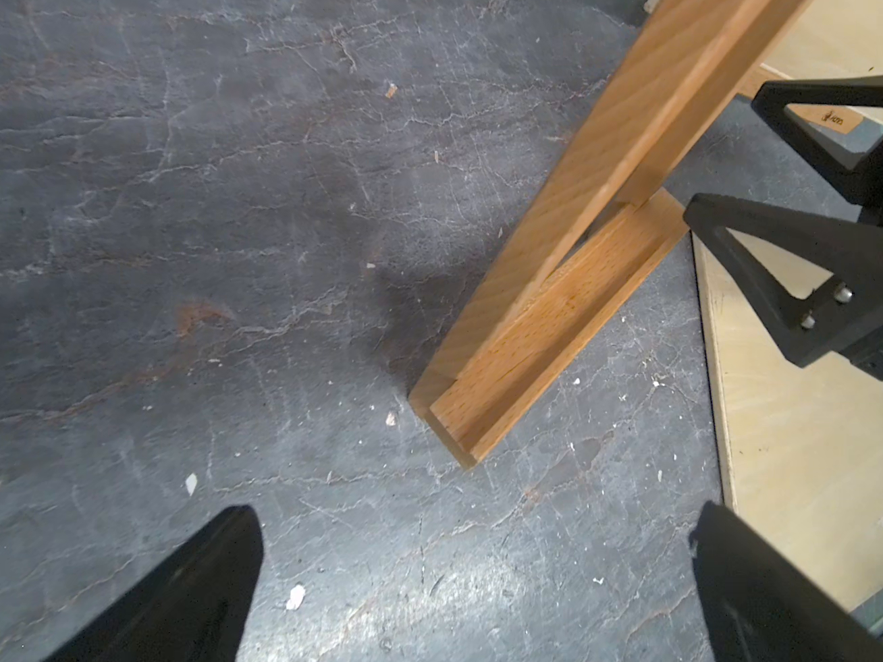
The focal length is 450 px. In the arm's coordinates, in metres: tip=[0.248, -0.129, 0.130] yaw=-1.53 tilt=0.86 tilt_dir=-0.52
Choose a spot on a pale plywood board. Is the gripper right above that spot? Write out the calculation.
Pale plywood board: pixel (832, 443)
Going straight down, the gripper lands at: (330, 462)
Error right in the image ≈ 0.427 m
Error up in the image ≈ -0.016 m (measured in the arm's xy plane; from this camera angle, the point appears above the landing spot)
Image right, in the arm's axes = (cos(yaw), sin(yaw)) = (cos(-1.53), sin(-1.53)) = (0.041, -0.999)
Image up, in the arm's axes = (-sin(yaw), cos(yaw)) = (0.999, 0.041)
Move = error right × image right + error up × image up = 0.427 × (0.041, -0.999) + (-0.016) × (0.999, 0.041) = (0.002, -0.427) m
Goal = tip + move = (0.248, -0.129) + (0.002, -0.427) = (0.250, -0.556) m
Distance to move = √(0.002² + (-0.427)²) = 0.427 m
Lined up (within 0.02 m)? 0.427 ≥ 0.02, so no
